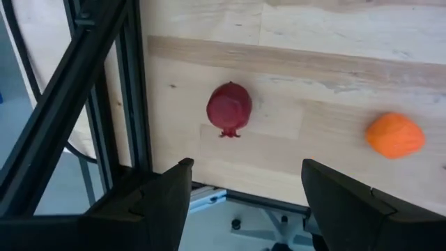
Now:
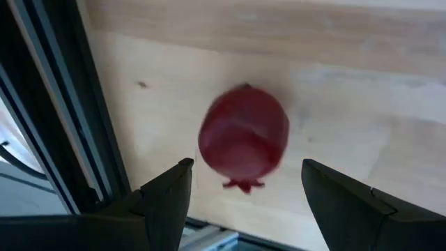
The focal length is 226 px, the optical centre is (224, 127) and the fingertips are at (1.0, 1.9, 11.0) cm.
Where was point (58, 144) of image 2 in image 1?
[109, 128]
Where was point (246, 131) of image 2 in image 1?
[231, 101]
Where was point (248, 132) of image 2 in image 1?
[232, 102]
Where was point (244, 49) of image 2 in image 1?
[229, 65]
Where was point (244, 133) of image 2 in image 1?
[230, 102]
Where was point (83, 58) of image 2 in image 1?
[140, 71]
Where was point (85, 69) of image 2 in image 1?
[140, 77]
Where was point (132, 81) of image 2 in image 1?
[166, 84]
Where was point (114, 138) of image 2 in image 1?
[148, 122]
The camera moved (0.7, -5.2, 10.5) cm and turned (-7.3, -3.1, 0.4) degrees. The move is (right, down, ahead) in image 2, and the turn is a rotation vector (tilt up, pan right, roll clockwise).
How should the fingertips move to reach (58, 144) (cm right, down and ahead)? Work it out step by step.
Match in image 1: (109, 128)
Lens distortion: small
Without the rotation = (109, 128) rotated by (7.3, 3.1, -0.4) degrees = (123, 100)
Disparity in x = 123 − 58 = 65 px
Pixels from centre = 123 − 224 = -101 px
Depth = (focal length × move right − pixels from centre × move ahead) ÷ disparity = (226 × 0.7 − (-101) × 10.5) ÷ 65 = (158.2 − (-1060.5)) ÷ 65 = 1218.7 ÷ 65 = 18.7 cm
Right of the camera ≈ -13.9 cm
Down from the camera ≈ 1.4 cm
Offset = (right, down, depth) − fingertips = (-13.9, 1.4, 18.7) − (1.0, 1.9, 11.0) = (-14.9, -0.5, 7.7) cm
If I closed now, would that point be between the fingertips? no
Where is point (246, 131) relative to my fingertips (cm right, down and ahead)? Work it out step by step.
Match in image 1: (231, 101)
Lens distortion: small
Without the rotation = (231, 101) rotated by (7.3, 3.1, -0.4) degrees = (243, 71)
Disparity in y = 71 − 131 = -60 px
Pixels from centre = 71 − 127 = -56 px
Depth = (focal length × move down − pixels from centre × move ahead) ÷ disparity = (226 × (-5.2) − (-56) × 10.5) ÷ (-60) = (-1175.2 − (-588)) ÷ (-60) = -587.2 ÷ (-60) = 9.8 cm
Right of the camera = (x − centre x) × depth ÷ focal length = (246 − 224) × 9.8 ÷ 226 = 1.0 cm
Down from the camera = (y − centre y) × depth ÷ focal length = (131 − 127) × 9.8 ÷ 226 = 0.2 cm
Offset = (right, down, depth) − fingertips = (1.0, 0.2, 9.8) − (1.0, 1.9, 11.0) = (0.0, -1.7, -1.2) cm
If I closed now, would that point be between the fingertips? no
